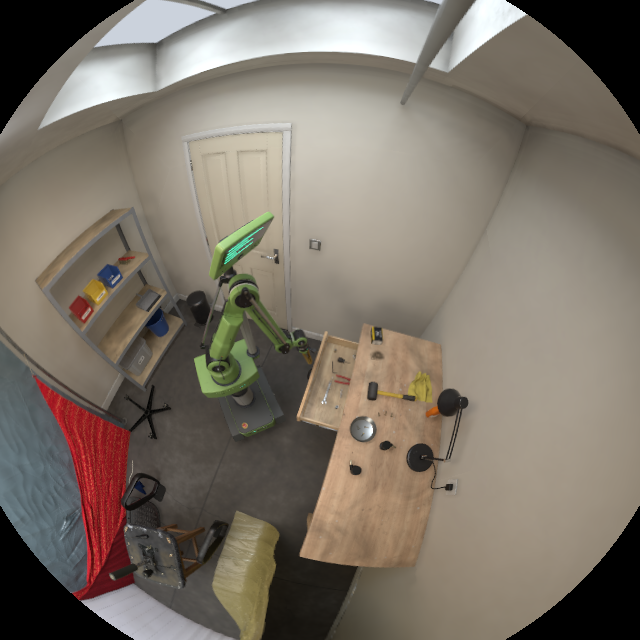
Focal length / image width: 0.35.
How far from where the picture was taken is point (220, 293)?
234.0 cm

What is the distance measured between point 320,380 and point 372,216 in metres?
1.115

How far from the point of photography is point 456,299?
139.2 centimetres

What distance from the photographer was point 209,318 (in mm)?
995

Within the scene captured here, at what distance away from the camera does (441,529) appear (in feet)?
2.002

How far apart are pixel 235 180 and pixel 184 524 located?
288.1 cm

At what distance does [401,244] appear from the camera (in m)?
1.375

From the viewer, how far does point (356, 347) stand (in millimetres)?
1568

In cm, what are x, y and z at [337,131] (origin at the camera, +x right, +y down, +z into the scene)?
(9.7, -104.7, 92.5)

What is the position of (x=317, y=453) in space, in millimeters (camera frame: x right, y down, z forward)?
(-22, 1178, 1726)

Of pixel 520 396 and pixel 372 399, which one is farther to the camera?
pixel 372 399

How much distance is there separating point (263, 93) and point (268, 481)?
110.34 inches

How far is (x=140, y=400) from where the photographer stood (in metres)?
1.773

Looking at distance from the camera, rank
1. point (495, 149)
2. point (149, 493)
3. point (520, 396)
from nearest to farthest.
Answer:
point (520, 396) < point (495, 149) < point (149, 493)

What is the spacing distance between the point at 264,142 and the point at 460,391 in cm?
189.2

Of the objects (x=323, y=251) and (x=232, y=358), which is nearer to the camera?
(x=232, y=358)

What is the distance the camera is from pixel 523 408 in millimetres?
533

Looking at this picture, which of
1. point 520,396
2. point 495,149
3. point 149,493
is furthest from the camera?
point 149,493

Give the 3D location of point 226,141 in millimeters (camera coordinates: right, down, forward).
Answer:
(-628, -1199, 1065)

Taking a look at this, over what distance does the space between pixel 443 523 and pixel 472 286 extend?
4.489 ft

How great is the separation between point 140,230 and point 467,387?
8.683 ft

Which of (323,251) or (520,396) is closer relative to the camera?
(520,396)

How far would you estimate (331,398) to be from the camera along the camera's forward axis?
1.353 m
